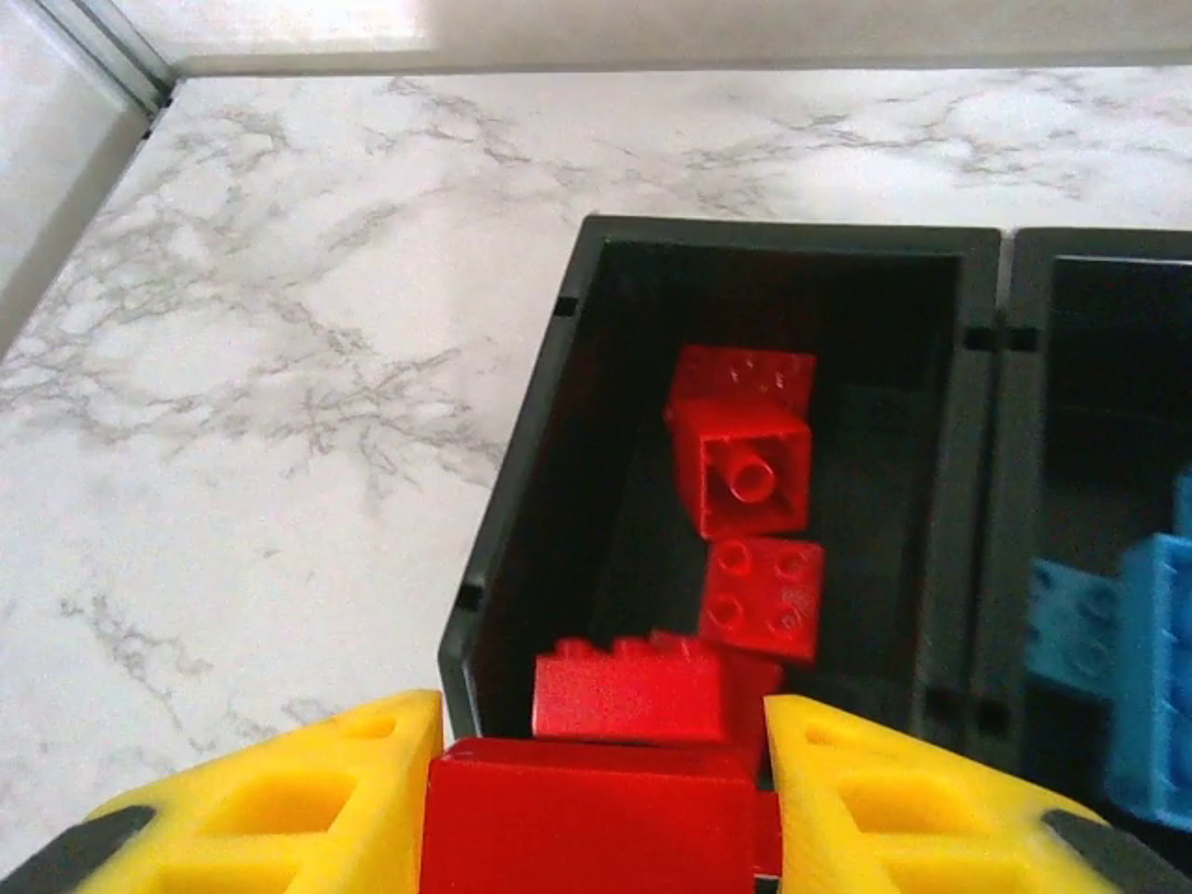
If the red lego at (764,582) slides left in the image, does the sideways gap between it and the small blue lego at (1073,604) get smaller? No
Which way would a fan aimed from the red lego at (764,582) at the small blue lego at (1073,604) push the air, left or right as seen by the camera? Right
